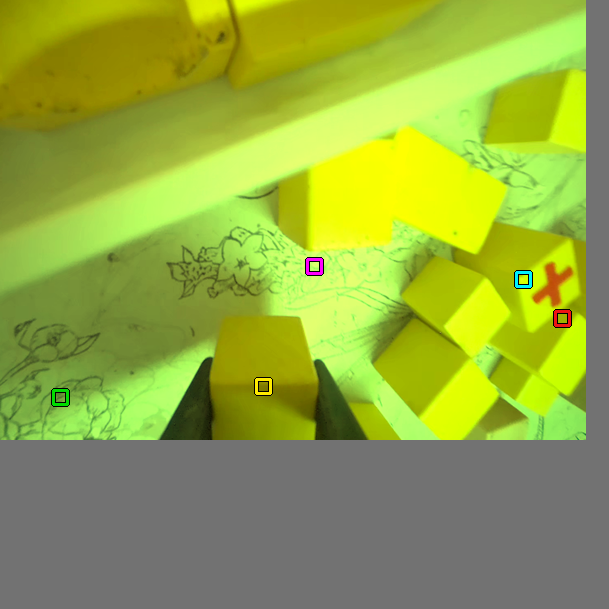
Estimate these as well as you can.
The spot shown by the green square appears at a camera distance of 9.1 centimetres.
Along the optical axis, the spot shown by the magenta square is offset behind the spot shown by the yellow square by 4.6 centimetres.
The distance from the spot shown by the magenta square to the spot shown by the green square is 10.5 centimetres.
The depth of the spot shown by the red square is 13.4 centimetres.
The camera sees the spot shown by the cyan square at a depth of 11.7 centimetres.
